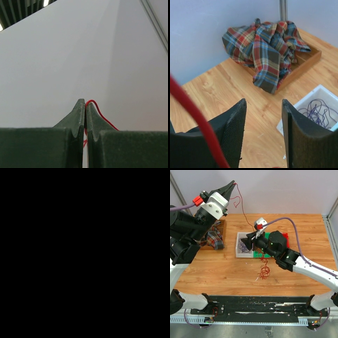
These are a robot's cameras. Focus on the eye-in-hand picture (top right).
1. which way to nudge the arm for the white tray near x=337, y=99, left or right
right
2. Given the gripper's current pointing direction, how far ahead of the fingertips is the plaid cloth near x=267, y=52? Give it in mm.
310 mm
3. how far in front of the tool tip is the white tray near x=337, y=99, along the approach
Give it in mm.
156 mm
